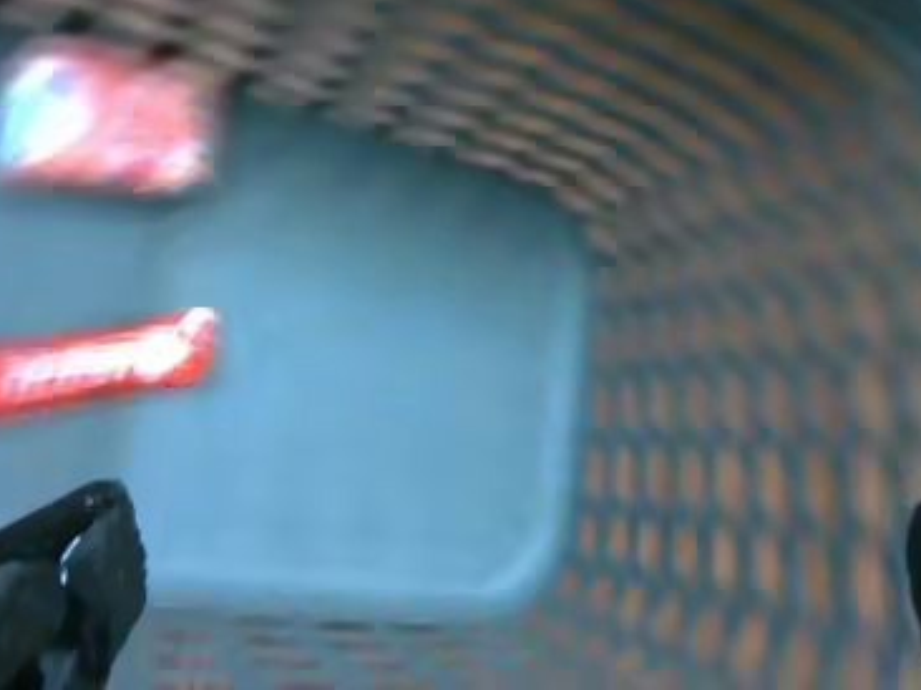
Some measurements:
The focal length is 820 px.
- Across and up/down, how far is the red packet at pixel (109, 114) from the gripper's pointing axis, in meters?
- left: 0.177 m, down: 0.030 m
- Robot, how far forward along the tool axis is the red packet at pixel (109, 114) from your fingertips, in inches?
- about 9.9 in
